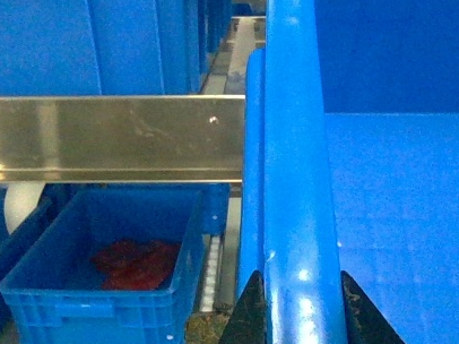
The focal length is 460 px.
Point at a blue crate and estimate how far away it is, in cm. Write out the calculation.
Pixel: (62, 312)
Edge pixels: (10, 273), (200, 273)
Size in the image = 200 − 10 = 190 px
Physical size ≈ 35.4 cm
Depth = focal length × physical size ÷ size in the image = 460 × 35.4 ÷ 190 = 85.7 cm
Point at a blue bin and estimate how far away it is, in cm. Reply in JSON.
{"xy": [89, 15], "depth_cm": 43.5}
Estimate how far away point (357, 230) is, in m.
0.27
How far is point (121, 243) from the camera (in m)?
1.03
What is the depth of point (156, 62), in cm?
45.3
